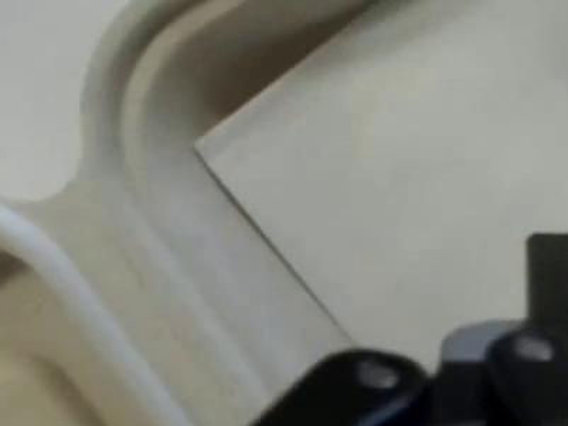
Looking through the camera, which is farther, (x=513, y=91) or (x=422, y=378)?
(x=513, y=91)

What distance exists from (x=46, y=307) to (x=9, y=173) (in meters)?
0.03

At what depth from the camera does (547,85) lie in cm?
18.4

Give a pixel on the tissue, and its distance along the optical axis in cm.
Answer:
(487,108), 18.6 cm

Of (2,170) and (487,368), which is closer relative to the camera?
(487,368)

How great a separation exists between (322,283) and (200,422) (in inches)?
1.25

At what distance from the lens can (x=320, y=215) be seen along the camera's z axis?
0.18 m

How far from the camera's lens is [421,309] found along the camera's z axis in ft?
0.63

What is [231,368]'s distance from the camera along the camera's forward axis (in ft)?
0.56

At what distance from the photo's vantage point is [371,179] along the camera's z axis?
7.36 inches

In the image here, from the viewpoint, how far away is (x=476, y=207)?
0.621 feet

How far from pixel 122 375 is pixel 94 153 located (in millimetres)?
36

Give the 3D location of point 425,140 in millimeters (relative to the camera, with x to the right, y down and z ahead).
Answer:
(26, -13, 187)

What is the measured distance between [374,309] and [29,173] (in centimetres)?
7.2

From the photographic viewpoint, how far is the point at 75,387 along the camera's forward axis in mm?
216

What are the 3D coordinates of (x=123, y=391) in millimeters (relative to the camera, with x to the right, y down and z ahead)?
(-25, 29, 175)

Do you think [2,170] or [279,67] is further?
[2,170]

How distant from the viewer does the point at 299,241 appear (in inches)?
7.27
